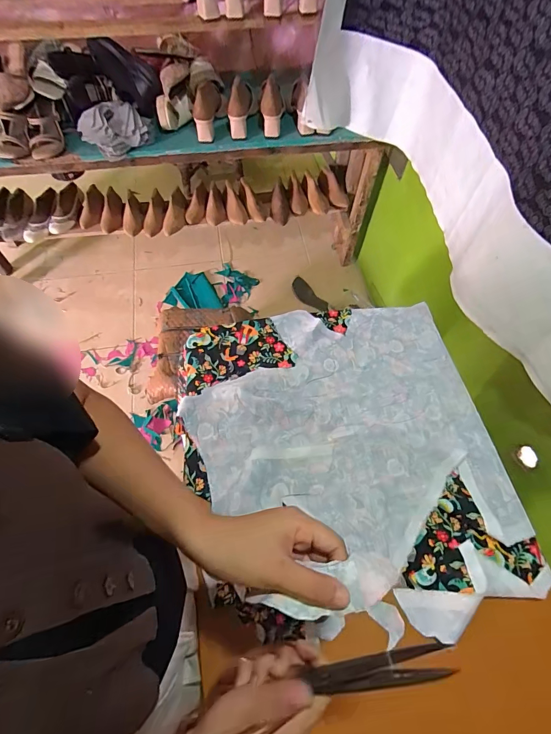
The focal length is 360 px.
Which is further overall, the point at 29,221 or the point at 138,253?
the point at 138,253

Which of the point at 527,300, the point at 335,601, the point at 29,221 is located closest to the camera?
the point at 335,601

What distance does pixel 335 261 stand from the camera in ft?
5.459

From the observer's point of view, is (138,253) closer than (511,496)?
No

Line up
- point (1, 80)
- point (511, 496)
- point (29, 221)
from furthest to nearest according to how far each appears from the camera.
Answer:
1. point (29, 221)
2. point (1, 80)
3. point (511, 496)

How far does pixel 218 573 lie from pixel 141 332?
1.390 meters

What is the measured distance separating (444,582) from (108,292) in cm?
156.1

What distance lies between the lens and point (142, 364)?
1.400 metres

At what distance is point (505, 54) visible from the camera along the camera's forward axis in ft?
2.285

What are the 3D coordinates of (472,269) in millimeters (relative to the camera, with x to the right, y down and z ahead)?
(433, -215, 794)

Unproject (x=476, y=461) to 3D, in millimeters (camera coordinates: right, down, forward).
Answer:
(320, 150, 572)

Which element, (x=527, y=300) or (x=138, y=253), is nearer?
(x=527, y=300)

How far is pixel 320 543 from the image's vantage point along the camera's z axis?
26.9 centimetres

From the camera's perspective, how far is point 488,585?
1.555ft

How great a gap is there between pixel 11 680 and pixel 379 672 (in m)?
0.226

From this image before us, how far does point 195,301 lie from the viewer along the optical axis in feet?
5.194

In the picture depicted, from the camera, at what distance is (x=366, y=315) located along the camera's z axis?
69.3 centimetres

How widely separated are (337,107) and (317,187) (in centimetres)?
46.0

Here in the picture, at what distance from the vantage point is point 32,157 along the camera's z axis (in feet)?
3.378

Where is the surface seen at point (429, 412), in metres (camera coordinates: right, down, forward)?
(0.260, 0.077, 0.608)

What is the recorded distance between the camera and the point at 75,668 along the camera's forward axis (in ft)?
0.691

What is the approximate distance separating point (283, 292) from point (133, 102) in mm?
812

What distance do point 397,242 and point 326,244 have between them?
40.3 cm
